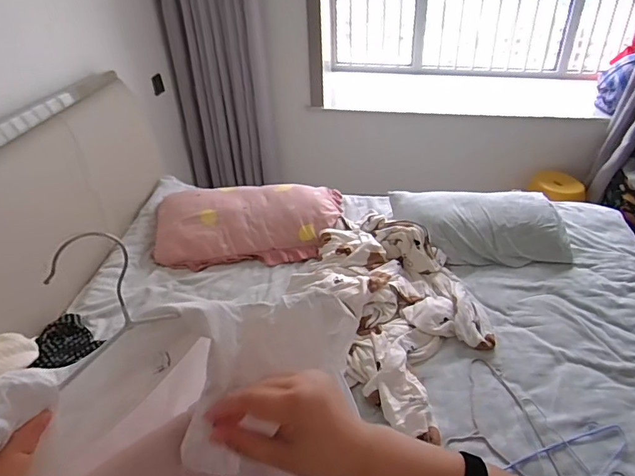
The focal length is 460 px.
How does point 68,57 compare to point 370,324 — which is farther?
point 68,57

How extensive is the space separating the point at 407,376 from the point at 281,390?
887 mm

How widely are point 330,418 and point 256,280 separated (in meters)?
1.251

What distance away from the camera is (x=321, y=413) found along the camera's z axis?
367mm

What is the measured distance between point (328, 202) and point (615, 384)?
1.175m

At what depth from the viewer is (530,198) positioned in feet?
5.999

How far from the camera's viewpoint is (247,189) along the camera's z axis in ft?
6.176

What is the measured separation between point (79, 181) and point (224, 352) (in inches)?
54.21

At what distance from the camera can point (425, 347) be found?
1.290 m

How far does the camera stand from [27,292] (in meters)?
1.418

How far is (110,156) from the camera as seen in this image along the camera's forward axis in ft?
5.641

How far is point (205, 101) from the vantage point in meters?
2.696

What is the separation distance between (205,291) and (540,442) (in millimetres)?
1092

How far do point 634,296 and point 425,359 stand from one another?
2.655 feet

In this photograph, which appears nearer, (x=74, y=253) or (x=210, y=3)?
(x=74, y=253)

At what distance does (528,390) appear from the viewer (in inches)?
46.47

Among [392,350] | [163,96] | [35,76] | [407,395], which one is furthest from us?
[163,96]

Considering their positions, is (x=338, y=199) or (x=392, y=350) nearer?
(x=392, y=350)

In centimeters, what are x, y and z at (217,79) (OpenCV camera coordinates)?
(-54.0, -87.5, 261.3)

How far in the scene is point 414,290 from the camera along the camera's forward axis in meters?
1.493

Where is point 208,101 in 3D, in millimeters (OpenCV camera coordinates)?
(-604, -775, 2692)

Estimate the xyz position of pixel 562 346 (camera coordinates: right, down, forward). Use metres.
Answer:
(0.743, 0.331, 1.310)

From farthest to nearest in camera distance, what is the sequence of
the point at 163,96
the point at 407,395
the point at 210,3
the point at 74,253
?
1. the point at 163,96
2. the point at 210,3
3. the point at 74,253
4. the point at 407,395
